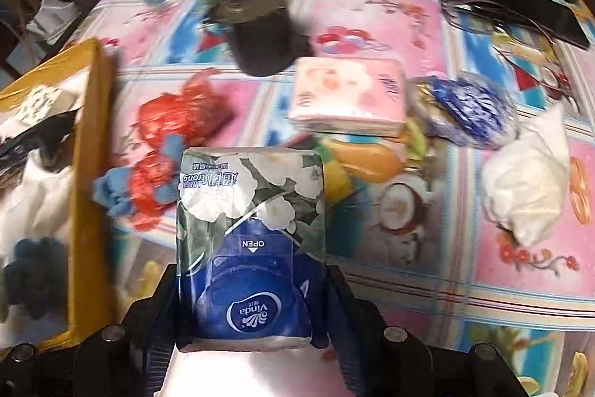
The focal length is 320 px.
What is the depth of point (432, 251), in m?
0.164
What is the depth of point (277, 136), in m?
0.228
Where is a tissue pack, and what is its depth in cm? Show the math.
Position in the image: (251, 207)
Edge pixels: (251, 148), (252, 350)
Size in the image = √((252 − 251)² + (350 − 148)²) = 202 px
Real size ≈ 7.1 cm
Depth = focal length × real size / size in the image = 320 × 7.1 / 202 = 11.2 cm
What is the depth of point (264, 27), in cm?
21.2
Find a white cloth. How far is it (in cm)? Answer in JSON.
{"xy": [526, 177], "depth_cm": 13.7}
